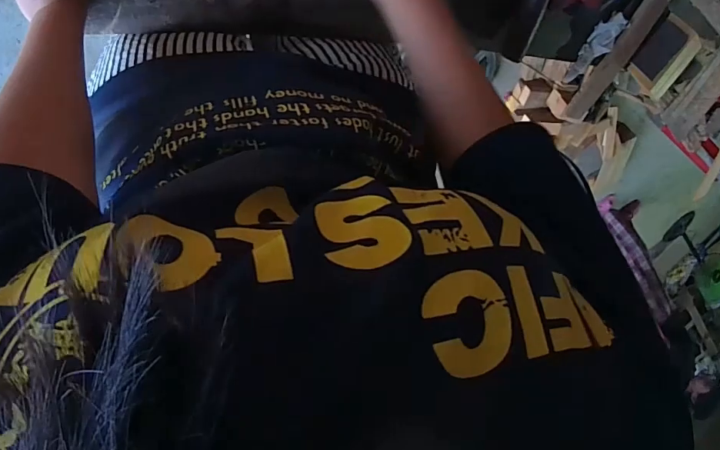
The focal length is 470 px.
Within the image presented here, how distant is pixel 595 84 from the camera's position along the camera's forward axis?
2.115 feet

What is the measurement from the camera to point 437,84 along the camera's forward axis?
35.2 centimetres

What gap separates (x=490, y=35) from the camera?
0.51 metres

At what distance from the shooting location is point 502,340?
0.573 ft

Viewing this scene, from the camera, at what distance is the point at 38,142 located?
0.22 m

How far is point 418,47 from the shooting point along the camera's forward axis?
1.153ft

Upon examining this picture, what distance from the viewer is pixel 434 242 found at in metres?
0.18

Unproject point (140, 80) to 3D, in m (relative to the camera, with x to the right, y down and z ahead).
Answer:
(-0.188, -0.122, 0.361)

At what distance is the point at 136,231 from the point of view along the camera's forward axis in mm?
157

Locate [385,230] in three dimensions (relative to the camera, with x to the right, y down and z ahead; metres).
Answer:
(0.010, 0.002, 0.185)

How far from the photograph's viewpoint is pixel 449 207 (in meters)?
0.20
